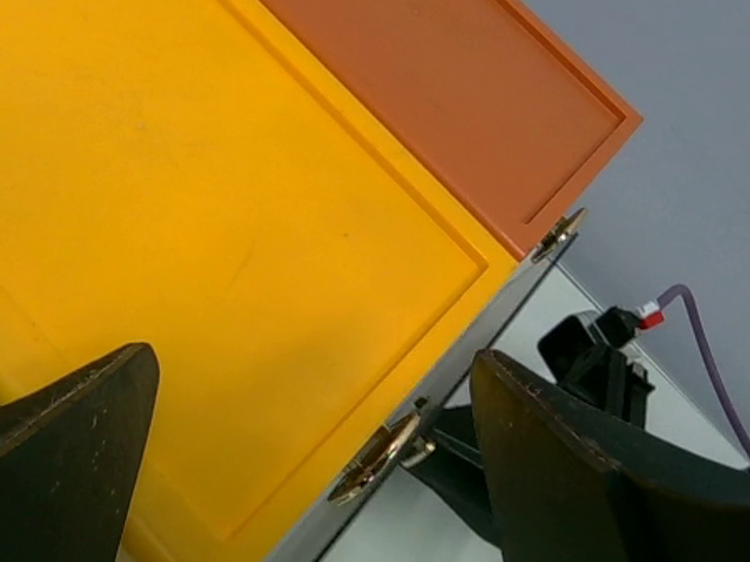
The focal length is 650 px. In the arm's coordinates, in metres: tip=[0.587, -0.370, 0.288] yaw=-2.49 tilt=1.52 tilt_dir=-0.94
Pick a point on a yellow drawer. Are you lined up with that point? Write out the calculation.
Yellow drawer: pixel (85, 152)
Going straight down, the gripper lands at: (264, 408)
Error right in the picture: about -0.062 m
Error up in the picture: about 0.066 m
Picture right, in the arm's axes = (cos(yaw), sin(yaw)) = (cos(-2.49), sin(-2.49)) = (-0.795, -0.606)
Picture up, in the arm's axes = (-sin(yaw), cos(yaw)) = (0.606, -0.795)
Move = error right * picture right + error up * picture up = -0.062 * (-0.795, -0.606) + 0.066 * (0.606, -0.795) = (0.089, -0.015) m
New position = tip + move = (0.587, -0.370) + (0.089, -0.015) = (0.676, -0.385) m
Length of the move = sqrt(0.089^2 + (-0.015)^2) = 0.090 m
Lined up (within 0.02 m)? 0.090 >= 0.02, so no
